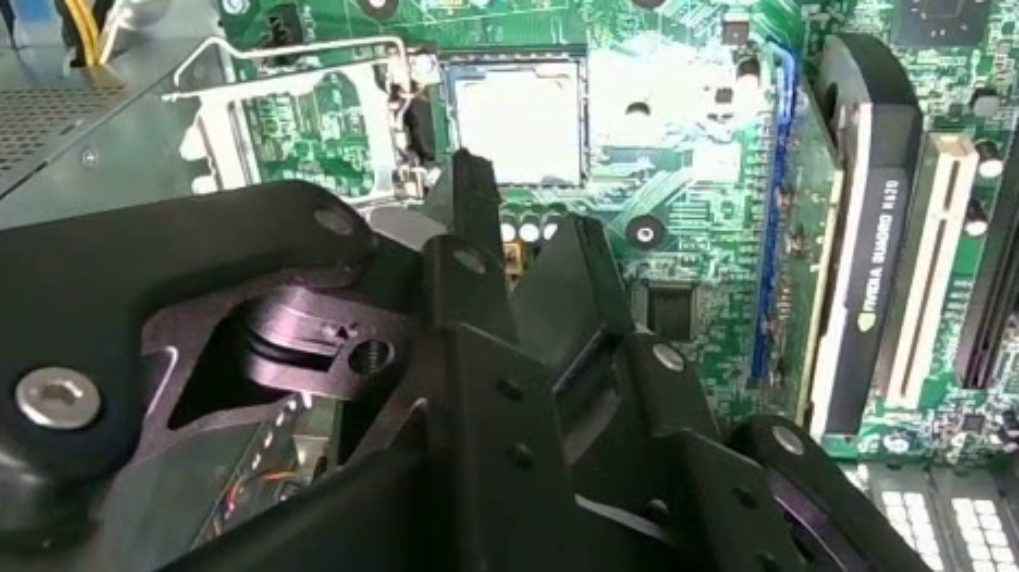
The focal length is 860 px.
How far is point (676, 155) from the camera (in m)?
0.25
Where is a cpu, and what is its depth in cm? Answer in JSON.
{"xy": [517, 125], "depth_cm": 25.0}
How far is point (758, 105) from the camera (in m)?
0.24
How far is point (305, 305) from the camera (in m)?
0.11
